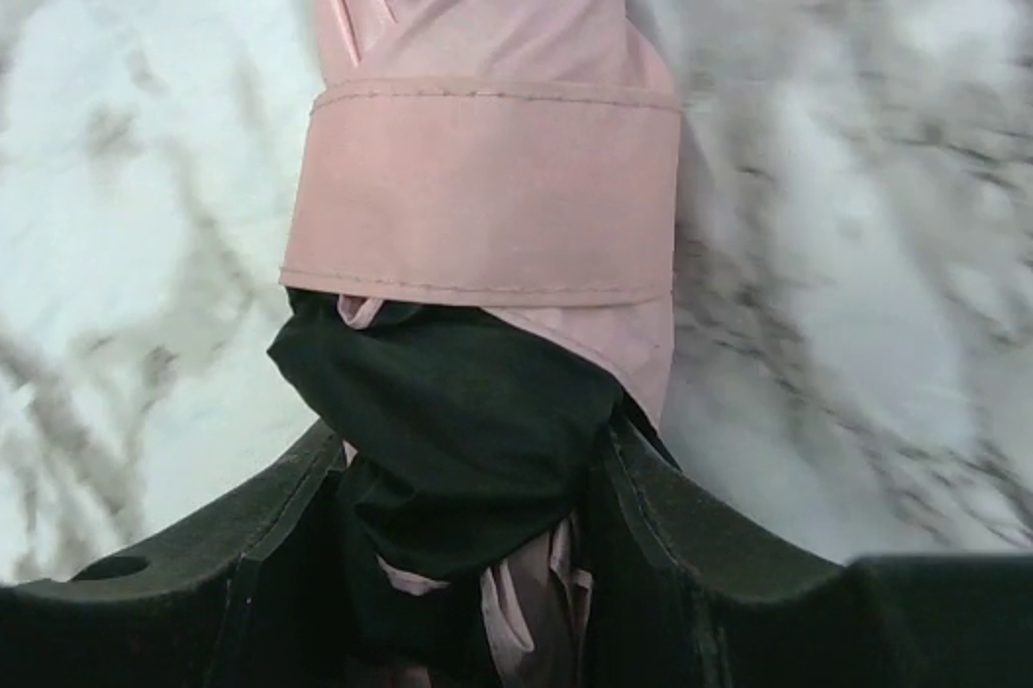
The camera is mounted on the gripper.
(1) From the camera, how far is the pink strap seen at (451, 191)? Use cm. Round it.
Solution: About 10 centimeters from the camera.
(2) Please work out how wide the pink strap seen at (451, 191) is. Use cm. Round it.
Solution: roughly 3 centimeters
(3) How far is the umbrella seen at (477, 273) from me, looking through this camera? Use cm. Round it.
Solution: Roughly 10 centimeters.
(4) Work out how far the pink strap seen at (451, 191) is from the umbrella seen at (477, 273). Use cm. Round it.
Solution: Somewhere around 1 centimeter.
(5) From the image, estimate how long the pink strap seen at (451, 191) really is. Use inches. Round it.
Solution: Estimated 2 inches.
